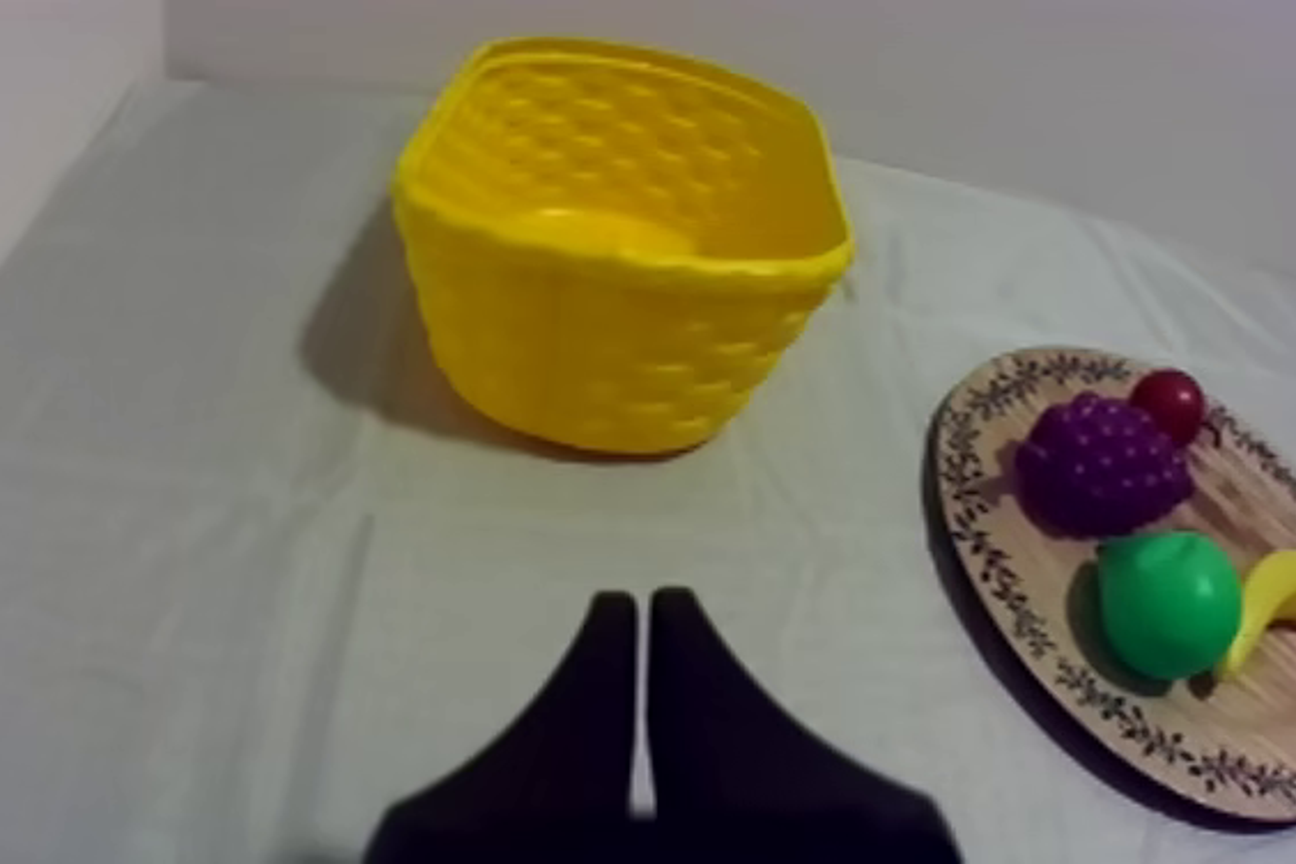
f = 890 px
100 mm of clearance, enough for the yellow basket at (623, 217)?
no
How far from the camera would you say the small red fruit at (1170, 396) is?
It's roughly 45.2 cm from the lens.
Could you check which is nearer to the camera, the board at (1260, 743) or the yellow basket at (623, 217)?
The board is nearer the lens.
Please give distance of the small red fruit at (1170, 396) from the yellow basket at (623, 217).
That's roughly 35.4 cm.
